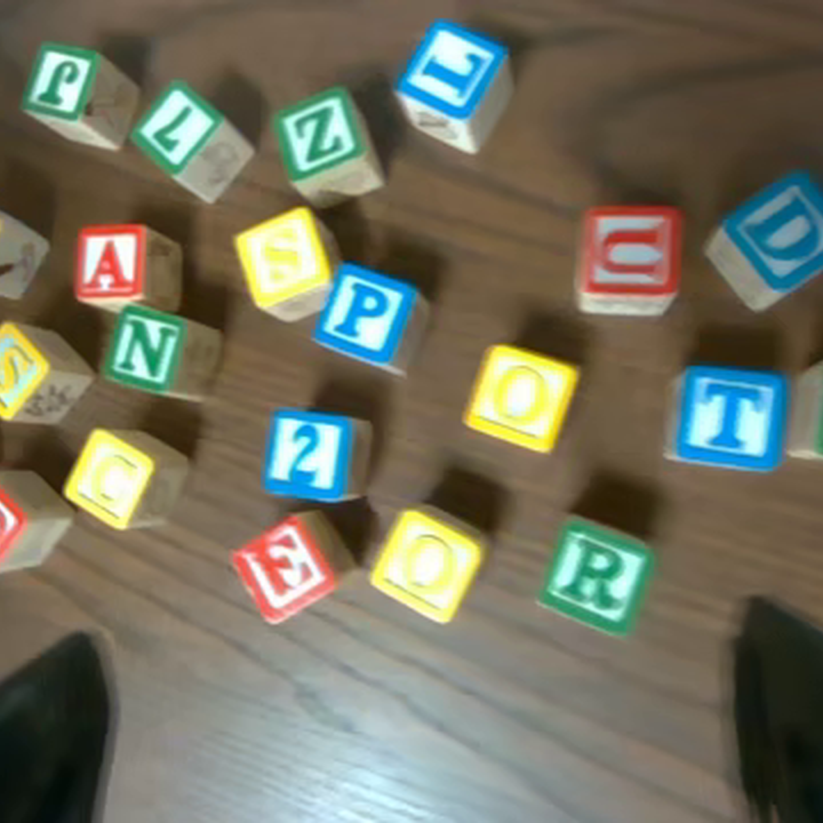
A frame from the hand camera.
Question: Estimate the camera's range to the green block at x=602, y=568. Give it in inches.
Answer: 9.4 inches

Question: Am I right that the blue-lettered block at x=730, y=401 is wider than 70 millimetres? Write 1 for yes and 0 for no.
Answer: 0

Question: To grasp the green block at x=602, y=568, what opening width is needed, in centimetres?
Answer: 3.0 centimetres

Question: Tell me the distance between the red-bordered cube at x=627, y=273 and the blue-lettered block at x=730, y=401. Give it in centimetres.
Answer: 5.2 centimetres

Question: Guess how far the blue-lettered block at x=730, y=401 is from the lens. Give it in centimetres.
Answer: 23.3 centimetres

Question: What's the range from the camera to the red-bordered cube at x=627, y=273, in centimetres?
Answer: 24.4 centimetres

